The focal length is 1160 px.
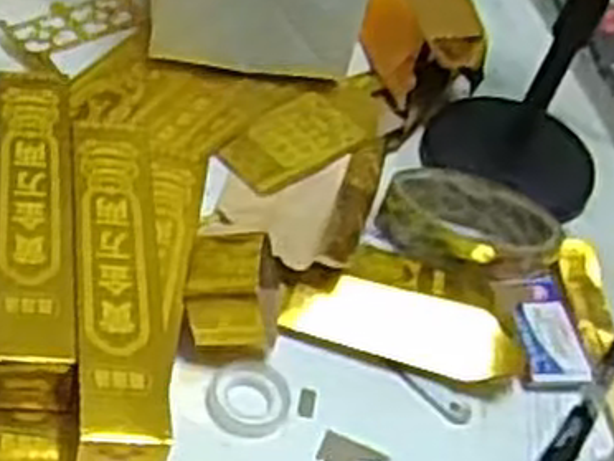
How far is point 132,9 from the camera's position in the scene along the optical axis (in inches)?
32.68

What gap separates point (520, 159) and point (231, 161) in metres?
0.190

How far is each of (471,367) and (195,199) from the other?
0.179m

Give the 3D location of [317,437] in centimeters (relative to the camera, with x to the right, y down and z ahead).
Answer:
(0.4, 11.0, 63.5)

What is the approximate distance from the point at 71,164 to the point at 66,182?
13 millimetres

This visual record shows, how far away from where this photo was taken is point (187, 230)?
649 millimetres

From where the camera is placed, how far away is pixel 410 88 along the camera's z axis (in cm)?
81.9

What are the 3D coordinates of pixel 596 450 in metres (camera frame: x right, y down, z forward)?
(0.148, 0.116, 0.664)

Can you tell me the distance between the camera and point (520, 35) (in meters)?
0.900

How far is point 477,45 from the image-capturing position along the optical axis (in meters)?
0.809

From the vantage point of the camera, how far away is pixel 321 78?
80.0 cm

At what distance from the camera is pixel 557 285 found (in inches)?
28.72

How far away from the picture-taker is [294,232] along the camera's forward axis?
70.9 cm

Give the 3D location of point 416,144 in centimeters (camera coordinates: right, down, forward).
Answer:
(6.9, -5.7, 80.5)

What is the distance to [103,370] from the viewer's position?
1.734 ft
